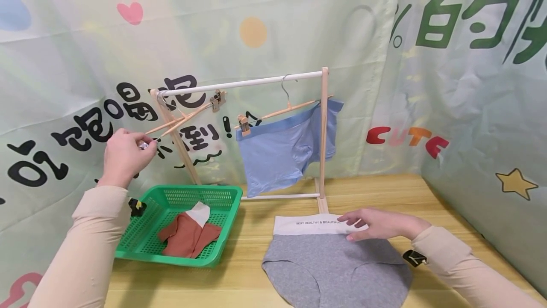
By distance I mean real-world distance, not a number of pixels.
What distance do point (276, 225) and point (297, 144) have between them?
286 millimetres

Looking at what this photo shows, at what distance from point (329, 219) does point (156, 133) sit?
0.587 metres

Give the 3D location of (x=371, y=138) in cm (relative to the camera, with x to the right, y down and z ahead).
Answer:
(33.5, -5.7, 66.2)

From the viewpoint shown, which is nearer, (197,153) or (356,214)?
(356,214)

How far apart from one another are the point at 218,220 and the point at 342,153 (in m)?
0.494

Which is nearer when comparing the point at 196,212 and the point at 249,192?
the point at 249,192

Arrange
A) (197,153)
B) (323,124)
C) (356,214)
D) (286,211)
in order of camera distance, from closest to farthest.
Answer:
(356,214) → (323,124) → (286,211) → (197,153)

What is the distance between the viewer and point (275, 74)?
0.533m

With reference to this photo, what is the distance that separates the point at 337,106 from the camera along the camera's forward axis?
22.72 inches

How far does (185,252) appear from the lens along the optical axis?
1.855 feet

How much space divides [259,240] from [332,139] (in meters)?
0.414

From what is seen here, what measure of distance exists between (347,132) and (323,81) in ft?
0.807

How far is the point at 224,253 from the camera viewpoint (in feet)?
1.895

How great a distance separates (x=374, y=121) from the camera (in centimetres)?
62.0

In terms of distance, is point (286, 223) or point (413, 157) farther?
point (413, 157)

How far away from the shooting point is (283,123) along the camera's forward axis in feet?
1.698

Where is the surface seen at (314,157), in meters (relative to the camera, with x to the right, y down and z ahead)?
(0.159, 0.014, 0.711)

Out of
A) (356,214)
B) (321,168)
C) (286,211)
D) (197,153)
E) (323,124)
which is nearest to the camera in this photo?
(356,214)

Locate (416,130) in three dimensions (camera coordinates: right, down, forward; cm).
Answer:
(46.1, -8.3, 63.1)

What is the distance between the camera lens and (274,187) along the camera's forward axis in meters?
0.619

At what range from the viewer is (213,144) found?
0.721m

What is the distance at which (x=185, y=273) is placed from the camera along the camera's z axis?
53.3cm

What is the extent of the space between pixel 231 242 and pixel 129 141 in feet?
1.353
